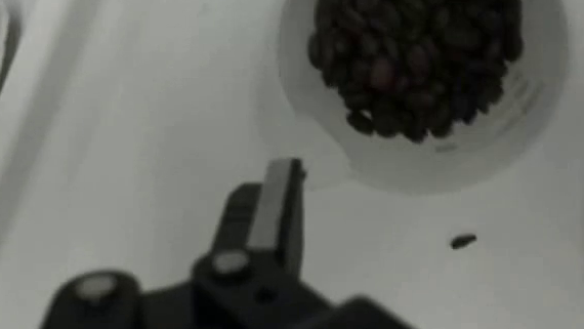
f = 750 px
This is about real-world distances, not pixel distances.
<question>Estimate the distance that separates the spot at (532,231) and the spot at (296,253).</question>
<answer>192 mm.</answer>
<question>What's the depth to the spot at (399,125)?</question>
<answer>293 mm.</answer>
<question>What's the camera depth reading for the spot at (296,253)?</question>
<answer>135 mm.</answer>
